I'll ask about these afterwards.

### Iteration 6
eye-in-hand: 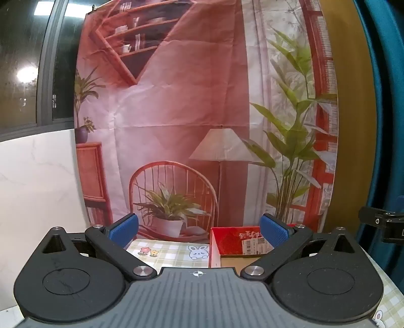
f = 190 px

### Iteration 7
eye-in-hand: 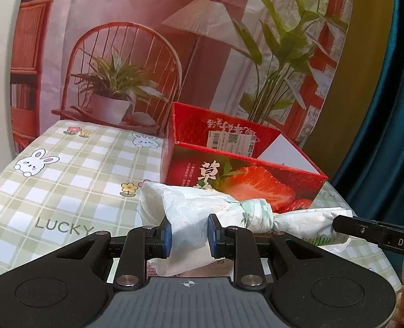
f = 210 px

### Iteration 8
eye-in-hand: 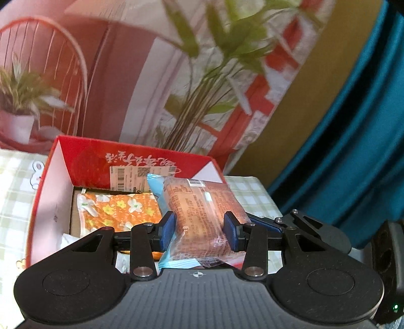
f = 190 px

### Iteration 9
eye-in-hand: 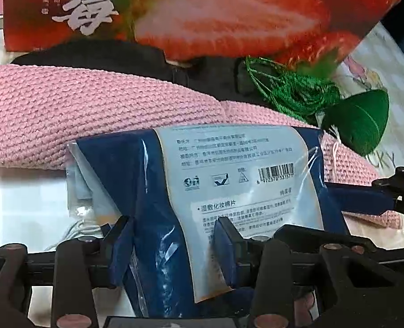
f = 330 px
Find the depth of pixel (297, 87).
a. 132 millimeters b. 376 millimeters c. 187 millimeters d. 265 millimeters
d
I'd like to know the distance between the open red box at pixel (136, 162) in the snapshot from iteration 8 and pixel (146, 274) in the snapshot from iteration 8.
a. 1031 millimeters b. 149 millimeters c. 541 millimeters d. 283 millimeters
d
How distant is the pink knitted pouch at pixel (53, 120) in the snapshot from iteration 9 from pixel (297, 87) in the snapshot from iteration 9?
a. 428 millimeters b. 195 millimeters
b
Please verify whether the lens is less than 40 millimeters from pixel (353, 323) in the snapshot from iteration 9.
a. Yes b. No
b
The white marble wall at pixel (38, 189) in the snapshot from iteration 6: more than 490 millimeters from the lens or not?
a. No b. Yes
b
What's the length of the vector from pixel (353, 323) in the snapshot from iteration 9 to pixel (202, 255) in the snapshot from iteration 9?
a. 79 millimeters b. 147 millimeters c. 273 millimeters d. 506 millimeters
a
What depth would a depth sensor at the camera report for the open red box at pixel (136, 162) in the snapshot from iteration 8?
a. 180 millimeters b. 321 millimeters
b
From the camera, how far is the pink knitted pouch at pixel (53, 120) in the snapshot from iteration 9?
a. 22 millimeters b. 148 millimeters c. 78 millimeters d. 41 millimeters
b
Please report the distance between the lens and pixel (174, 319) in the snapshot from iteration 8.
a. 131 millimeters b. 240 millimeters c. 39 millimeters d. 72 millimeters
c
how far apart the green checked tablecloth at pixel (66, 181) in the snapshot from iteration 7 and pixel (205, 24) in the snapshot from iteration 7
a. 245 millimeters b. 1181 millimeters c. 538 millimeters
c
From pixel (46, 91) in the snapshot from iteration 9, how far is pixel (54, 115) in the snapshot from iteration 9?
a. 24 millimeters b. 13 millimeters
b
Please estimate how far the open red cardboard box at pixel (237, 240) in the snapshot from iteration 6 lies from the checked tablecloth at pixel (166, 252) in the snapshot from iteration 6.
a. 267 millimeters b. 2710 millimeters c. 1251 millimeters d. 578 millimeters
a
